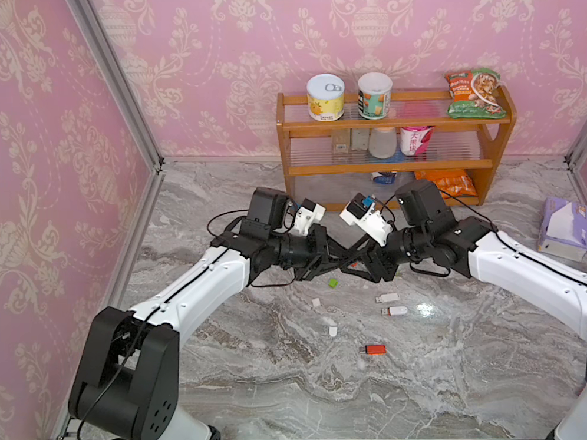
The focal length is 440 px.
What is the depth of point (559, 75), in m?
1.051
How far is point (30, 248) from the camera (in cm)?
78.3
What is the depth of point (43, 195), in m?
0.816
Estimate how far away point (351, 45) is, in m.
0.988
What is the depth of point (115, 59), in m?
1.006
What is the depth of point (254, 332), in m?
0.915
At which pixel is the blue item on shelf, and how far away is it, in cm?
(385, 178), 112.6 cm
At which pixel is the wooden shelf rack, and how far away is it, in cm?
(328, 164), 104.7 cm
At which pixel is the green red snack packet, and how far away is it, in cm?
(474, 95), 88.6 cm
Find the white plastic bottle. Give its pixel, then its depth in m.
(383, 141), 1.004 m
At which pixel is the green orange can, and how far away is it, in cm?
(375, 88), 85.9 cm
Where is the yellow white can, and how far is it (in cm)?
(325, 92), 87.0 cm
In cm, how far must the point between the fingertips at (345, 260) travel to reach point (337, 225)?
9.5
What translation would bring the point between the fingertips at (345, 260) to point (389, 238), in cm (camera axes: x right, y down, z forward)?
7.5, -4.7, -7.1
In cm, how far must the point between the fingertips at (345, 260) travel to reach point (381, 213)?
13.3
